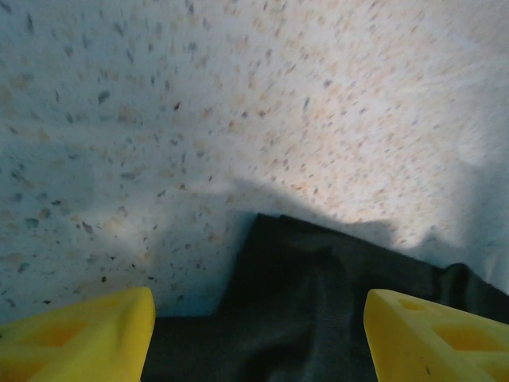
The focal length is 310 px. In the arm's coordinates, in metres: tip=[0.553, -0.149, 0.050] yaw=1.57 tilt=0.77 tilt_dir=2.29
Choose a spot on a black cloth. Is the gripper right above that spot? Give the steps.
Black cloth: pixel (260, 330)
Where the gripper would land: (211, 280)
Gap right in the image ≈ 0.006 m
Gap up in the image ≈ -0.013 m
Image right, in the arm's axes = (cos(yaw), sin(yaw)) = (cos(1.57), sin(1.57)) = (0.001, 1.000)
Image up, in the arm's axes = (-sin(yaw), cos(yaw)) = (-1.000, 0.001)
Move = gap right * image right + gap up * image up = 0.006 * (0.001, 1.000) + (-0.013) * (-1.000, 0.001) = (0.013, 0.006) m
Goal = tip + move = (0.553, -0.149) + (0.013, 0.006) = (0.566, -0.143) m
Distance to move = sqrt(0.013^2 + 0.006^2) = 0.014 m
Lined up (within 0.02 m)? 0.014 < 0.02, so yes
